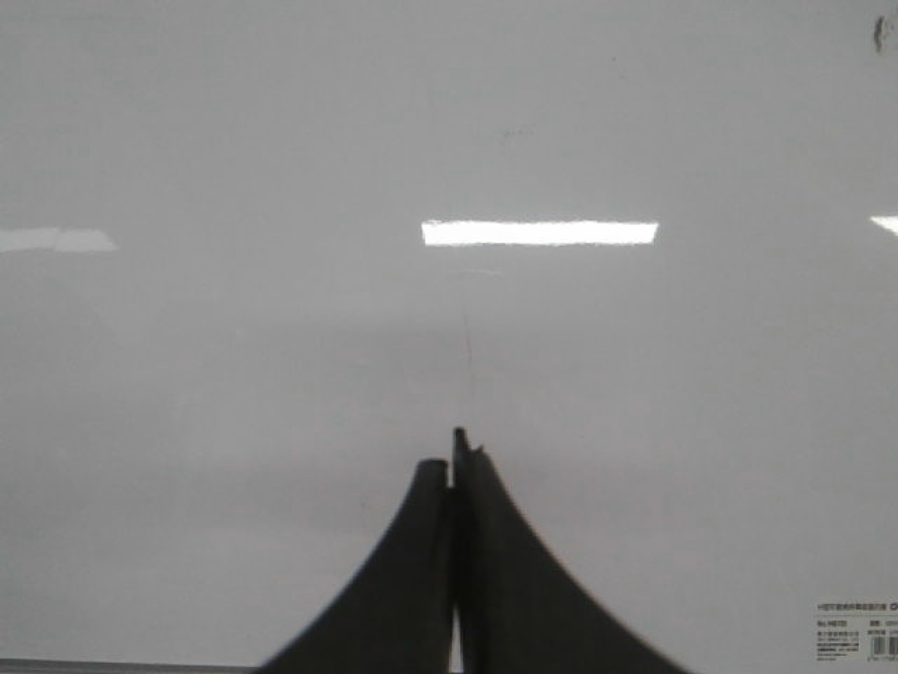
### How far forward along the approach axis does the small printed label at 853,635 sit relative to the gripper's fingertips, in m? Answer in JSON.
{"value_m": 0.146}

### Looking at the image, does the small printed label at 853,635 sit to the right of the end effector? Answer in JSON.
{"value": true}

